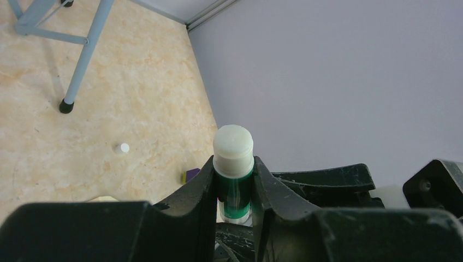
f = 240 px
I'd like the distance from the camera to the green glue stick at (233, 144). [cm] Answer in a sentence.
Relative to the camera, the green glue stick at (233, 144) sits at a depth of 10.2 cm.
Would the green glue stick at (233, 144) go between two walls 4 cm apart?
Yep.
